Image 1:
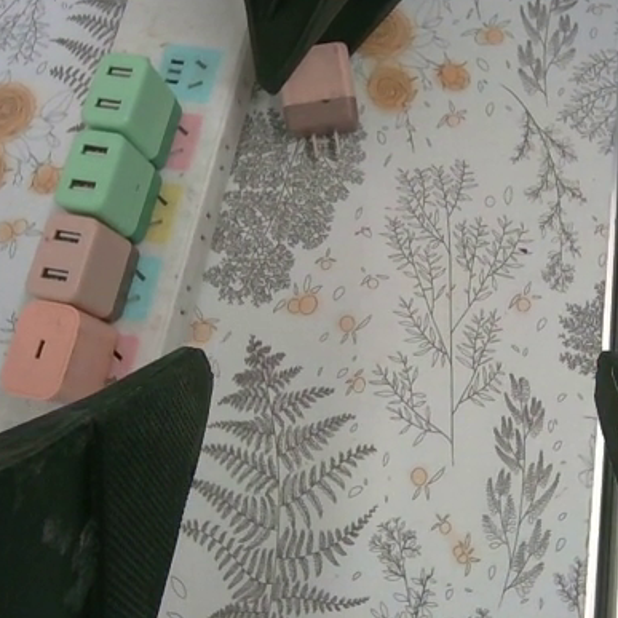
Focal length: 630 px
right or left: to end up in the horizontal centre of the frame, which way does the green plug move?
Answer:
right
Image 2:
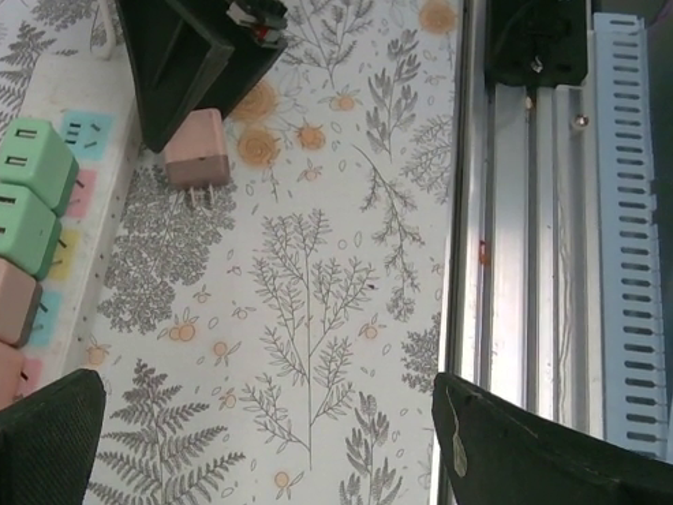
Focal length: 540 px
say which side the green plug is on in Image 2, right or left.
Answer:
left
